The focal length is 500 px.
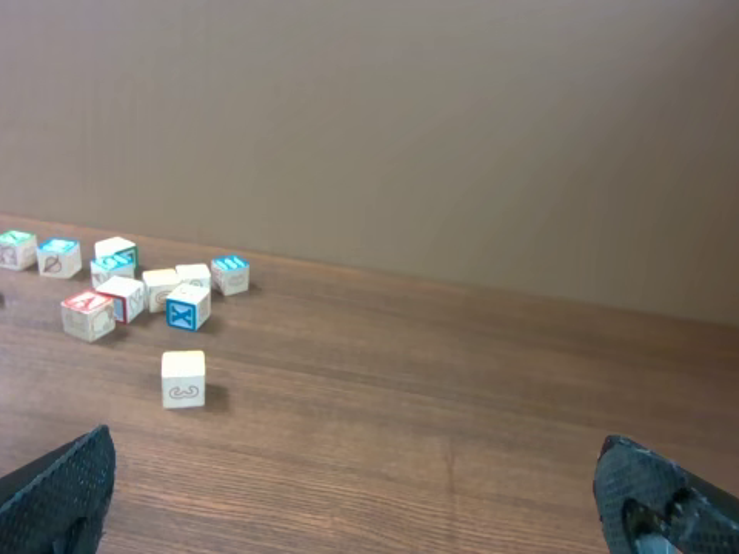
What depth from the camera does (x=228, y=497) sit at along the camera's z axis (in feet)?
0.989

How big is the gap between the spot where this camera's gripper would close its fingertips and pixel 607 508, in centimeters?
4.7

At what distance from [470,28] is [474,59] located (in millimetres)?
31

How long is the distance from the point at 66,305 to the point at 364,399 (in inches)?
10.32

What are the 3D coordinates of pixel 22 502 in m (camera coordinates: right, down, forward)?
(-0.049, 0.032, 0.068)

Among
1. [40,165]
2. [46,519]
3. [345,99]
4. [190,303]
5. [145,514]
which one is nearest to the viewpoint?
[46,519]

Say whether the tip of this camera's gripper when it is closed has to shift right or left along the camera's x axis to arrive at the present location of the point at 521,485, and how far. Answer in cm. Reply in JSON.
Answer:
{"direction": "right", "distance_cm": 10.8}

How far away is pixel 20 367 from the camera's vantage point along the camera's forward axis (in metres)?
0.376

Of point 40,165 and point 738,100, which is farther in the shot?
point 40,165

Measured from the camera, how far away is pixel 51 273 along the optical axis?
19.75 inches

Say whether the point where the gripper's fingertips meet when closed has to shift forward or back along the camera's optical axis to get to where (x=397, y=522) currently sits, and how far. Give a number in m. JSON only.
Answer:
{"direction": "forward", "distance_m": 0.212}

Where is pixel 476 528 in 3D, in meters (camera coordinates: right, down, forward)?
(0.066, 0.157, 0.312)

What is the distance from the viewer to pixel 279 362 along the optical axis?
1.426 feet

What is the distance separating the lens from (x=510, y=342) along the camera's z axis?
0.530 meters

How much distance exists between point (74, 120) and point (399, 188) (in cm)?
39.5

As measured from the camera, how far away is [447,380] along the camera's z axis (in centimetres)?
45.1

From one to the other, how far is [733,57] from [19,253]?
0.772 m

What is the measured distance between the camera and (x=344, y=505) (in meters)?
0.311

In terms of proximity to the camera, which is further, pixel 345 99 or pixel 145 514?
pixel 345 99

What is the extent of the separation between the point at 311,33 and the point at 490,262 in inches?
13.43

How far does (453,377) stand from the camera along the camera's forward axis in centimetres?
45.5

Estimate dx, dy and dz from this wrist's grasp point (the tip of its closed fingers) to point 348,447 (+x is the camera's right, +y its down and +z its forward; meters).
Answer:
(-0.012, 0.087, 0.261)

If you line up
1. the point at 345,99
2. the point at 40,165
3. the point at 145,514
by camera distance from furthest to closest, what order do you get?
the point at 40,165
the point at 345,99
the point at 145,514

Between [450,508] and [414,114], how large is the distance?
1.349 ft

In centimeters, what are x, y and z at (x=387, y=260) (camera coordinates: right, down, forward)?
(2.2, -2.1, 64.1)

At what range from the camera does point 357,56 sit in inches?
21.27
